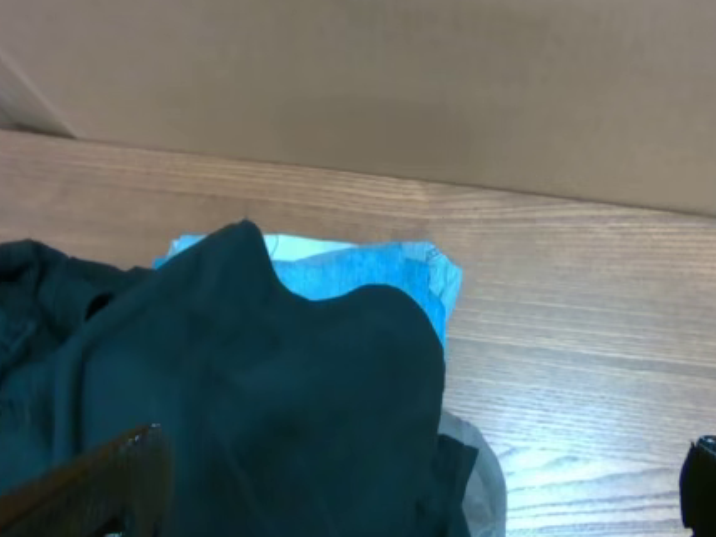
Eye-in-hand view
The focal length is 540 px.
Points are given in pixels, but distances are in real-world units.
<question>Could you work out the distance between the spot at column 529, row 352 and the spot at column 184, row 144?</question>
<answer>~16 in.</answer>
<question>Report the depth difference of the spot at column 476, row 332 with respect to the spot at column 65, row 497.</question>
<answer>~17 in.</answer>
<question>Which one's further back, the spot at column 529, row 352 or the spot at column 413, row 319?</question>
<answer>The spot at column 529, row 352.</answer>
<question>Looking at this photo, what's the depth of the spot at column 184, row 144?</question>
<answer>~23 in.</answer>
